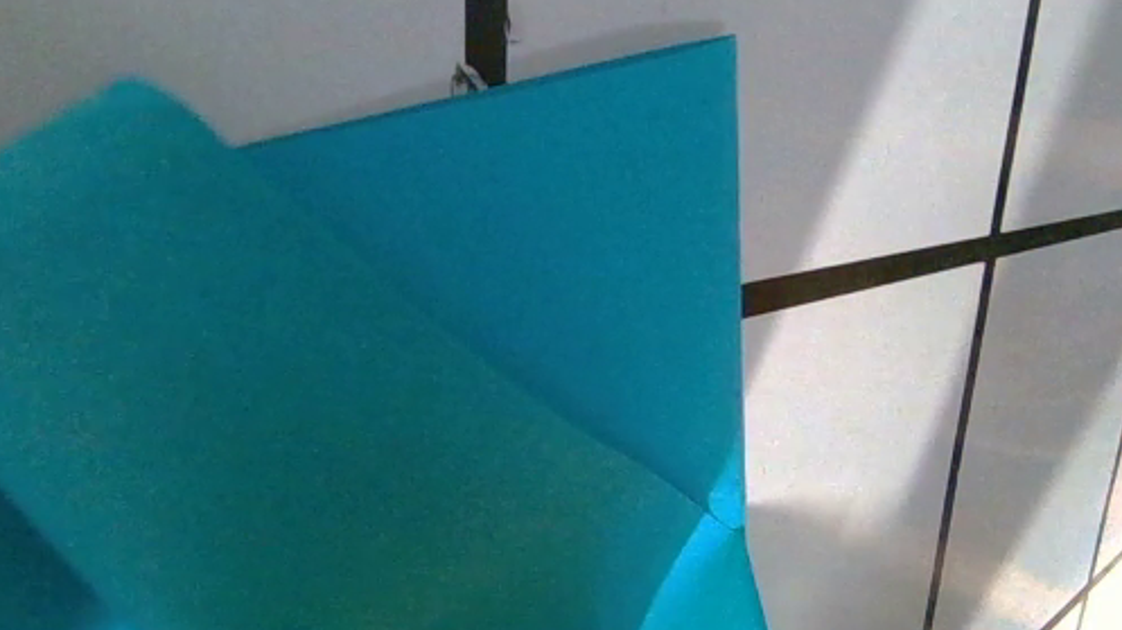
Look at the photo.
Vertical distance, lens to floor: 5.7 cm
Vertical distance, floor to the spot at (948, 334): 0.0 cm
